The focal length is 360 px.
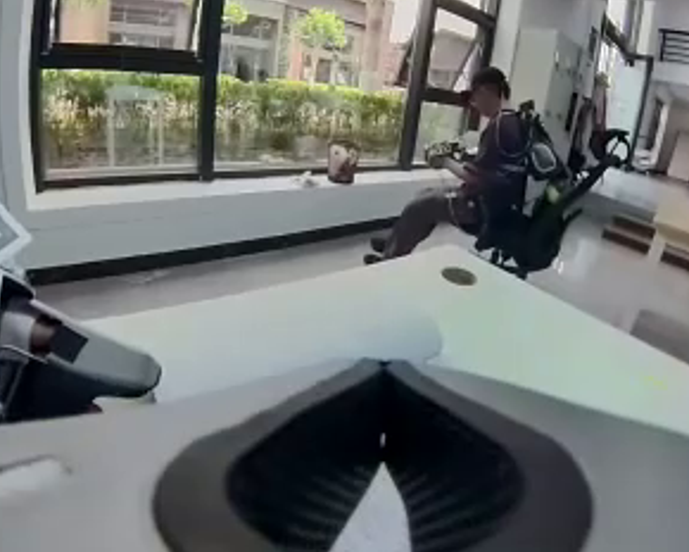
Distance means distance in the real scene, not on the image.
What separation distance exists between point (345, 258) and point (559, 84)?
255.1 cm

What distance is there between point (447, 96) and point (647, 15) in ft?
13.001

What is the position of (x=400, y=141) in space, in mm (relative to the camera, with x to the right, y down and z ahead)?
(469, -1132, 2857)

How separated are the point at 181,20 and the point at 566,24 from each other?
401.2cm

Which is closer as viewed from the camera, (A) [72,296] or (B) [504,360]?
(B) [504,360]

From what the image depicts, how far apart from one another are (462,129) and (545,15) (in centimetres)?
156.5

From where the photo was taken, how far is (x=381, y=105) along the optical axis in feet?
8.654

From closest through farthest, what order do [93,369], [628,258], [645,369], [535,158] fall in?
[93,369] < [645,369] < [535,158] < [628,258]

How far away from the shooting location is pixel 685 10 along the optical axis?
2.699m

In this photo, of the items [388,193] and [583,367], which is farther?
[388,193]

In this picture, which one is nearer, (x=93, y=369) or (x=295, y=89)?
(x=93, y=369)

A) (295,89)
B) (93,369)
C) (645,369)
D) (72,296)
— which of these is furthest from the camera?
(295,89)

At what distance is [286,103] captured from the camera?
7.301 ft

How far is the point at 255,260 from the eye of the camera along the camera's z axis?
2.244 meters

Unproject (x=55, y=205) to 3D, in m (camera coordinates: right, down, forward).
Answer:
(-1.460, -0.273, 1.550)

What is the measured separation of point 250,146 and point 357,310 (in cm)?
210.2

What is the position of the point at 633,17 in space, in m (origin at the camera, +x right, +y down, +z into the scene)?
(4.286, -3.602, 3.348)

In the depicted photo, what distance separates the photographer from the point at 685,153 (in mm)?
3381

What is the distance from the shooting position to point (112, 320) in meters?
0.376

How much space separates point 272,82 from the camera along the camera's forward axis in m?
2.094

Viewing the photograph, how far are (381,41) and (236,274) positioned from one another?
2.006m

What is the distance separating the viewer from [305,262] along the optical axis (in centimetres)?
227.9

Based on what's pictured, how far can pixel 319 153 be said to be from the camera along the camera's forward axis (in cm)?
256.7
